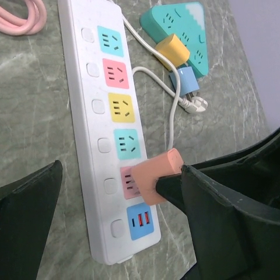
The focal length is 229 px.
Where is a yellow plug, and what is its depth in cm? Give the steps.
Pixel: (172, 49)
Opposite edges: (163, 40), (185, 62)
Apparent size = √((185 - 163)² + (62 - 40)²) = 31 px
True size ≈ 4.8 cm
Depth = focal length × true size / apparent size = 229 × 4.8 / 31 = 35.5 cm
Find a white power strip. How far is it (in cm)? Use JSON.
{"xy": [81, 116], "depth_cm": 23.2}
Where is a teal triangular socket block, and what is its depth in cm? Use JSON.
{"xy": [189, 30], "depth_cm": 38.9}
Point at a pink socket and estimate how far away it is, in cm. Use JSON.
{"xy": [127, 183], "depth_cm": 24.5}
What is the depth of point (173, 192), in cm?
18.7
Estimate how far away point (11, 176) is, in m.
0.201
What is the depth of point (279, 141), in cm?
12.9
